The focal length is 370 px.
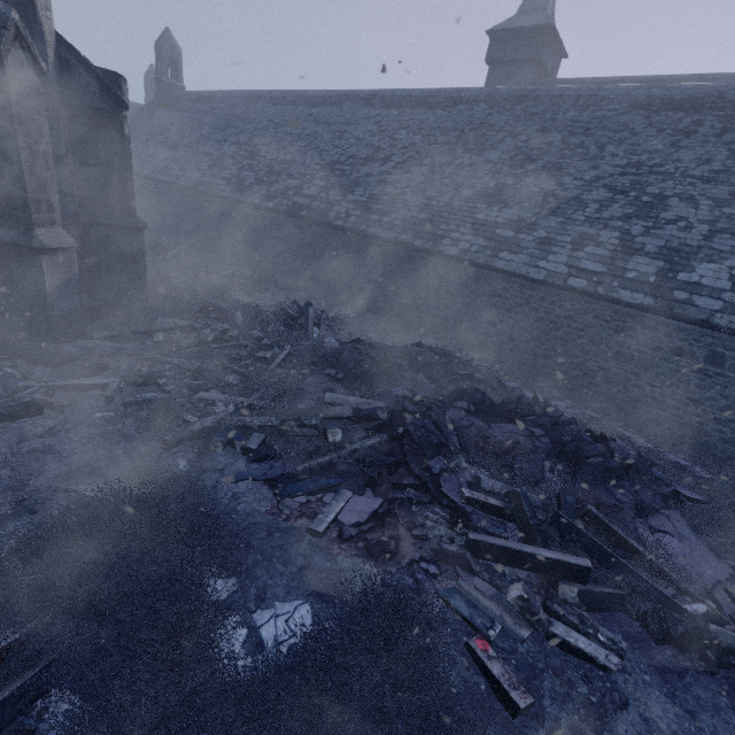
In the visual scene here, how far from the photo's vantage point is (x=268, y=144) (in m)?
19.6

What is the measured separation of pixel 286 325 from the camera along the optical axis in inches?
428

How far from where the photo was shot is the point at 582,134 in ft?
40.3

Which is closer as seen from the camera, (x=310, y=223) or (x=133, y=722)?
(x=133, y=722)

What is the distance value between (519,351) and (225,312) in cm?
850

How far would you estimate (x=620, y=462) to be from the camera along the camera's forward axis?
6328 millimetres

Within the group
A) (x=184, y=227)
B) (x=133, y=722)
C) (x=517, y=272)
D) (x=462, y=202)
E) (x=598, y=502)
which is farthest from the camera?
(x=184, y=227)

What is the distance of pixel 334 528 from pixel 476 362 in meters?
7.36

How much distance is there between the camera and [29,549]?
3654mm

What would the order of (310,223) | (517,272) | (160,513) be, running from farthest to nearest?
(310,223) > (517,272) > (160,513)

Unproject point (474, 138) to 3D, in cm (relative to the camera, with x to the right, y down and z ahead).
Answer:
(413, -881, 1412)

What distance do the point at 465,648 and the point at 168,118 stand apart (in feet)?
114

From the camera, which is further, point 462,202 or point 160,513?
point 462,202

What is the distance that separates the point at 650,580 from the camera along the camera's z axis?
457 centimetres

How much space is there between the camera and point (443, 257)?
1147 cm

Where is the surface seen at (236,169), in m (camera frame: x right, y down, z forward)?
(-6.80, -10.25, 19.02)

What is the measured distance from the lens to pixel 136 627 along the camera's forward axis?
124 inches

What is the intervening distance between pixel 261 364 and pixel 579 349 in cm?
818

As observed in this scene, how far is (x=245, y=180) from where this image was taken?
1803 centimetres

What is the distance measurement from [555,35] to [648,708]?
107 ft

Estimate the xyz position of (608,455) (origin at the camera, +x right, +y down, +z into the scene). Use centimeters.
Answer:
(428, 156, 654)

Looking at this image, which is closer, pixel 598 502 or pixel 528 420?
pixel 598 502

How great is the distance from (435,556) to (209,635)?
2.56 meters
